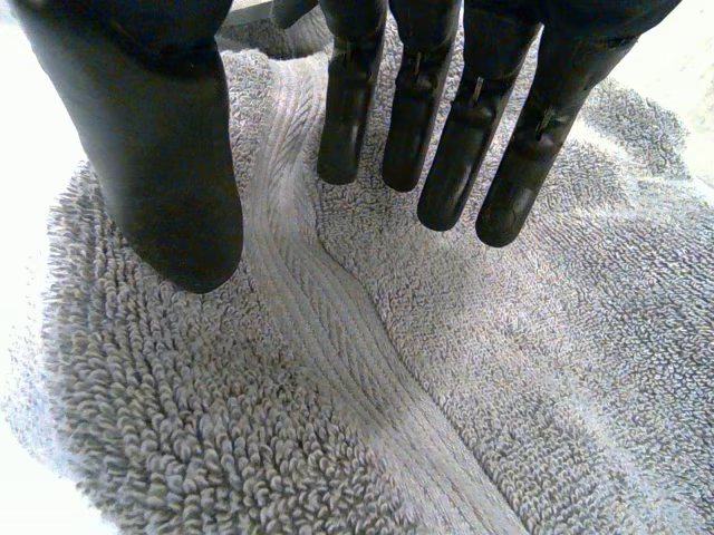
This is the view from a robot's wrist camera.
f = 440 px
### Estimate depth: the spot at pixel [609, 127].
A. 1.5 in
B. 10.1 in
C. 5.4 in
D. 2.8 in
B. 10.1 in

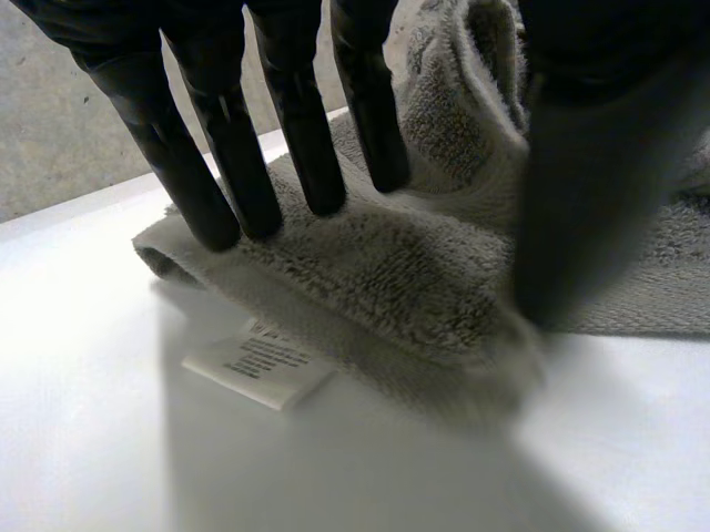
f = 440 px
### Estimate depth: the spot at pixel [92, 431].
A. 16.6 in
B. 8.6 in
B. 8.6 in

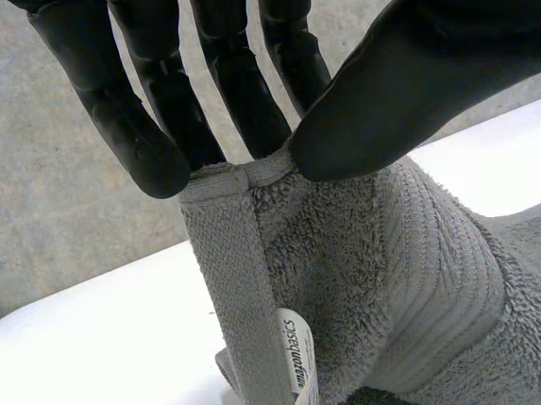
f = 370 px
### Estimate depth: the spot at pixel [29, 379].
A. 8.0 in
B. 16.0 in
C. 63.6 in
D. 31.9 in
B. 16.0 in

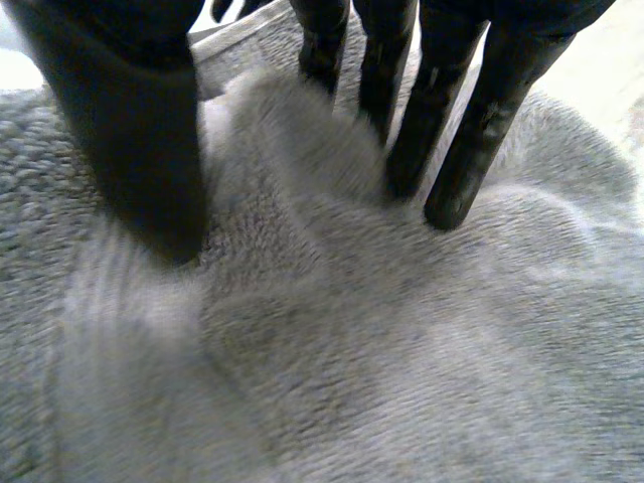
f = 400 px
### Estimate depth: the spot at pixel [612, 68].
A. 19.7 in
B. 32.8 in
A. 19.7 in

